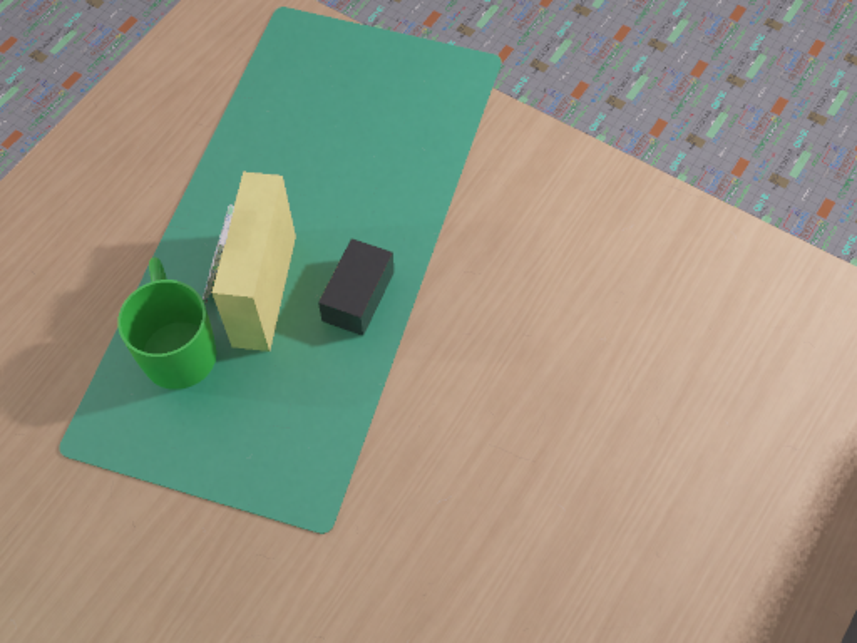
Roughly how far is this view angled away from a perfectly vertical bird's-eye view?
Approx. 28 degrees.
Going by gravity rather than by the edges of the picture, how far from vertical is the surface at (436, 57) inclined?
Approx. 90 degrees.
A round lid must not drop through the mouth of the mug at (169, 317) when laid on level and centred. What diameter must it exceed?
Approx. 7 cm.
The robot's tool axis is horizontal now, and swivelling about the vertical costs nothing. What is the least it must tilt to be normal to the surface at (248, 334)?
Approx. 0 degrees.
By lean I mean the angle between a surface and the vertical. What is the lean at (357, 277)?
Approx. 90 degrees.
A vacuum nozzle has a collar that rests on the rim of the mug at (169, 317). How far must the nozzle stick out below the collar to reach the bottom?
Approx. 7 cm.
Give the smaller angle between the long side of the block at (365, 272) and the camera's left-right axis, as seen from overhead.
Approx. 68 degrees.
